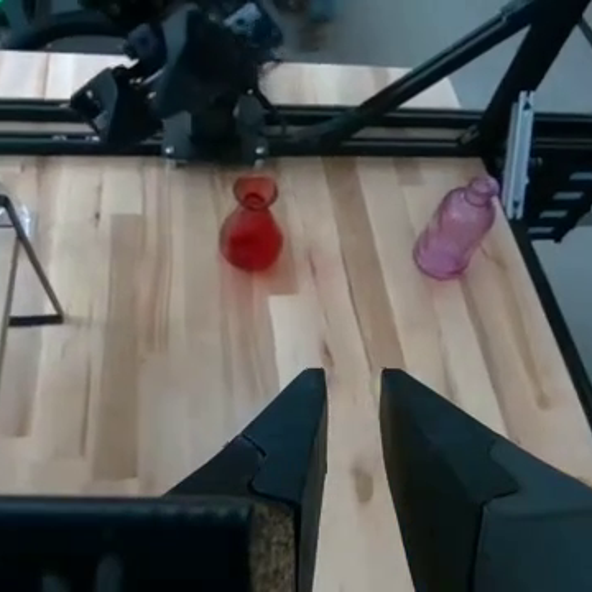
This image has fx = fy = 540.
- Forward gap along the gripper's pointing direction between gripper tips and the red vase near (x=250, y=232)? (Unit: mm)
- 438 mm
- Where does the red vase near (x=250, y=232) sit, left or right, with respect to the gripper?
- Left
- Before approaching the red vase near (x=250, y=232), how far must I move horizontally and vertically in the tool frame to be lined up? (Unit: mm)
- Left by 73 mm, down by 65 mm
